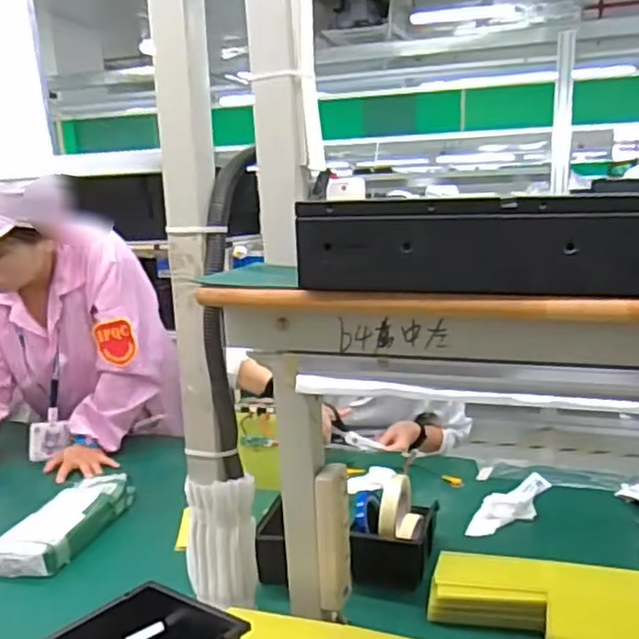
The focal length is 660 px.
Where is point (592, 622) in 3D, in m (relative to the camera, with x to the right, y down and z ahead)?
(0.310, 0.343, 0.699)

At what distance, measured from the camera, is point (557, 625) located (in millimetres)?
698

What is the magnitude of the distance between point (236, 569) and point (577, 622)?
40.1 cm

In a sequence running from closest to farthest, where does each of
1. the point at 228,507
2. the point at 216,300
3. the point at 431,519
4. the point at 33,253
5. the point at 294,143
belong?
the point at 216,300, the point at 294,143, the point at 228,507, the point at 431,519, the point at 33,253

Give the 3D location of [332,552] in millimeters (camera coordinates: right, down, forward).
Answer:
(15, 267, 736)

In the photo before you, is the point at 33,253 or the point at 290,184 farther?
the point at 33,253

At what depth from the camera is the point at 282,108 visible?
0.678 meters

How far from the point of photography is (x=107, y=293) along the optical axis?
1410 mm

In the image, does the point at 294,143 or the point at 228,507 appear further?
the point at 228,507

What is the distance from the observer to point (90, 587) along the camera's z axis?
44.10 inches

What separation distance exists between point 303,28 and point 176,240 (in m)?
0.242

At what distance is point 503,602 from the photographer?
761 mm

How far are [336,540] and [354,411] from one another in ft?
2.554

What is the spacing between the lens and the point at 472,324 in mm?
535

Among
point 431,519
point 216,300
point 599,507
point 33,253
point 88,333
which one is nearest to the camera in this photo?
point 216,300

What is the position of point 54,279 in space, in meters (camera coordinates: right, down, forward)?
(-0.532, -0.073, 1.405)

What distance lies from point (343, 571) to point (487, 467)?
54.8 centimetres

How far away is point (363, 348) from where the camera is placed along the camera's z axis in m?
0.580

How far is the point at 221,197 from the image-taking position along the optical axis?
2.394 feet

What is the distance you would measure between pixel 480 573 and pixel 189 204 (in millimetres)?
559

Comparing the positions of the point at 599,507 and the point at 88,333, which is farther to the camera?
the point at 88,333

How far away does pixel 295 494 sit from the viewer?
0.741 meters

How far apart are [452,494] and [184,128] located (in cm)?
78.6
